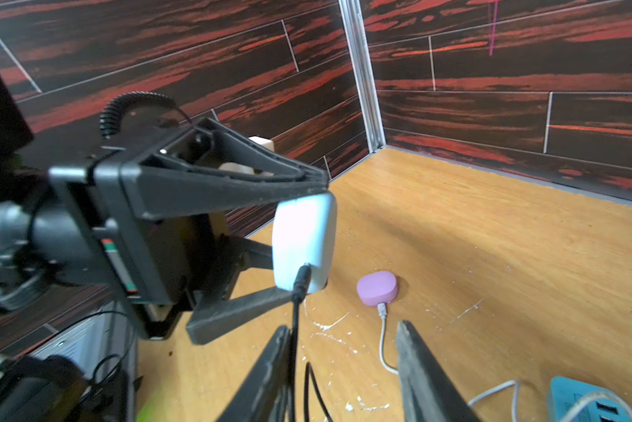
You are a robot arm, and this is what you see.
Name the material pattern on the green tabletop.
The tabletop isn't green; it's tan wood grain.
Relative to the gripper, where exactly is the black plug at (302, 283): left/right, above/below, ahead/behind, in centimeters? Use signs: + is right and up and forward.
[-1.7, 0.1, 2.3]
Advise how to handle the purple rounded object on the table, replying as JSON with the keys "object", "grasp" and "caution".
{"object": "purple rounded object", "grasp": "close the jaws gently on opposite sides of its body", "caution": "avoid pulling on the attached cable"}
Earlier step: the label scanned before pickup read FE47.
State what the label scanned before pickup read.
FE47
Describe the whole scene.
A black robotic gripper holds a small pale case with a black cable plugged into it above a wooden work surface. Other small items with cables lie on the surface, and there are pale scuffs and bits on the wood. Dark panels with reddish streaks form the walls behind, meeting at a metal corner post.
